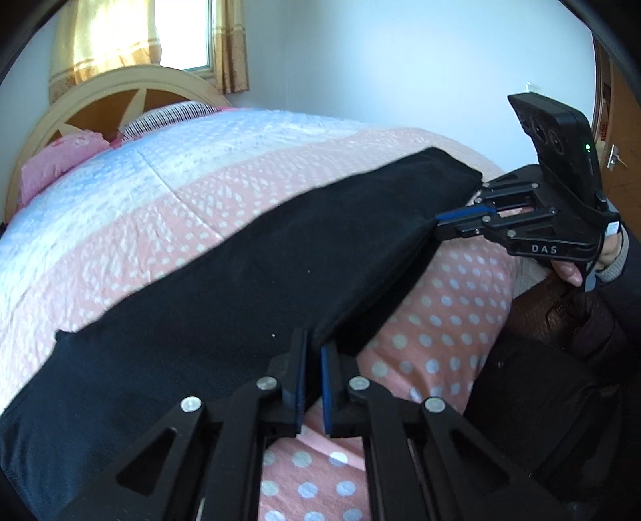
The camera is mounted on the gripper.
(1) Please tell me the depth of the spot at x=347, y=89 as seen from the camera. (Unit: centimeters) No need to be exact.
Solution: 143 cm
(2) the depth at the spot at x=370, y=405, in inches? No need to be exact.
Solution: 3 in
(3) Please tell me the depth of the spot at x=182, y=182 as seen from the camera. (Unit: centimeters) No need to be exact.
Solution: 36 cm
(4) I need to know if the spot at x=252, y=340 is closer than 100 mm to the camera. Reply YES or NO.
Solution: NO
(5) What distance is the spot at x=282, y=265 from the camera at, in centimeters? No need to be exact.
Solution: 19 cm
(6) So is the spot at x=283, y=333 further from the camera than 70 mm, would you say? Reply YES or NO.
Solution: YES
